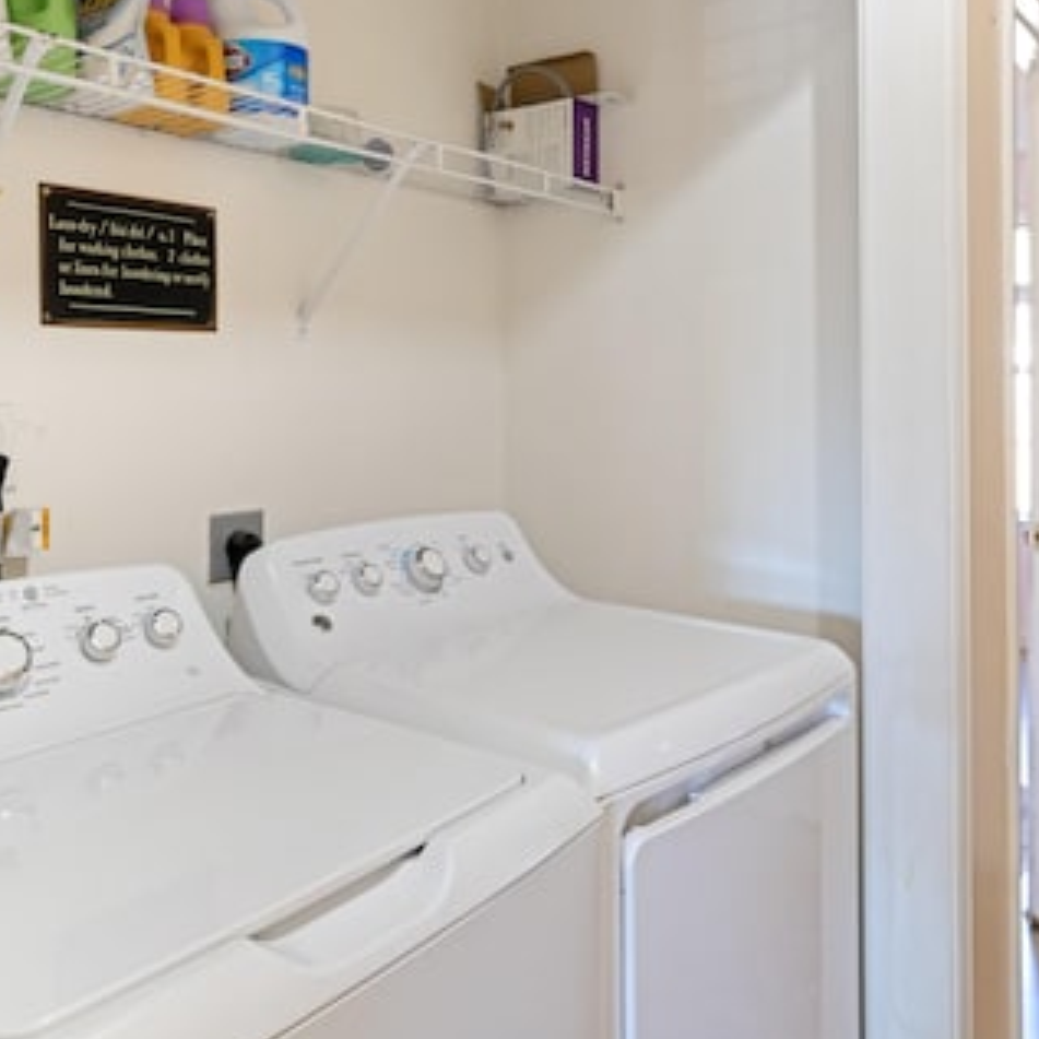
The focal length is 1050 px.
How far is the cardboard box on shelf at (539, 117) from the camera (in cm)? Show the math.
Edge pixels: (582, 49), (582, 183)
Actual size ≈ 27.8 cm
Size in the image = 183 - 49 = 134 px
Distance = focal length × actual size / size in the image = 1050 × 27.8 / 134 = 217.8 cm
